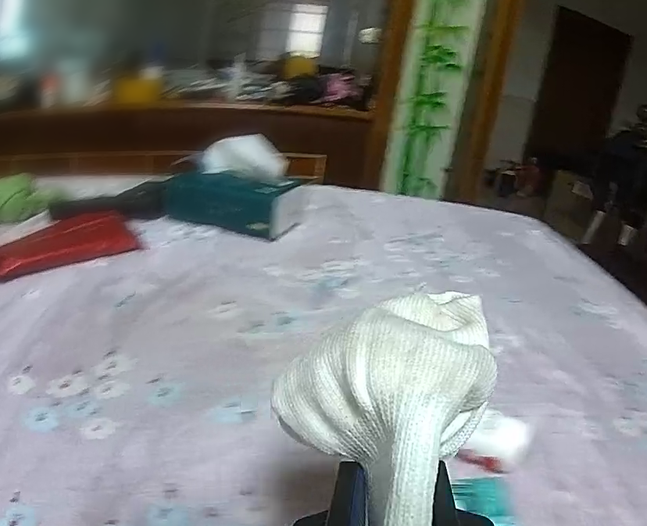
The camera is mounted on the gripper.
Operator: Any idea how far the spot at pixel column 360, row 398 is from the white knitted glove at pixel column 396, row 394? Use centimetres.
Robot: Just about 0.8cm.
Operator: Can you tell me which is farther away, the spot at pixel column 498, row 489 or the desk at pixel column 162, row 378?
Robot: The desk at pixel column 162, row 378.
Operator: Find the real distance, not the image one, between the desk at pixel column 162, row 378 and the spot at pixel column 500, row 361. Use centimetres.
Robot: About 24.4cm.
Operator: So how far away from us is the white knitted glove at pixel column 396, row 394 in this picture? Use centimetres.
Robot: Somewhere near 10.4cm.
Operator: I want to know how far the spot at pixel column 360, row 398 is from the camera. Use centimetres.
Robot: It's about 10.6cm away.
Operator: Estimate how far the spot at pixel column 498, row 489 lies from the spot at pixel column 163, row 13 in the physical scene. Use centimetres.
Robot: About 127.6cm.
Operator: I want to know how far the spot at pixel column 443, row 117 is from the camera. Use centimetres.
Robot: It's about 124.1cm away.
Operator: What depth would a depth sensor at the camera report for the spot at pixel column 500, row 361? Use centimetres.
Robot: I'd say 34.2cm.
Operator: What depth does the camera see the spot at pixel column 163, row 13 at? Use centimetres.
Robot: Its depth is about 108.5cm.
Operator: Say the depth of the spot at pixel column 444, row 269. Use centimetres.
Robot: Maybe 50.3cm.
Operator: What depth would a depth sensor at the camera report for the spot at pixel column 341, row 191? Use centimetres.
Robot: 74.1cm from the camera.
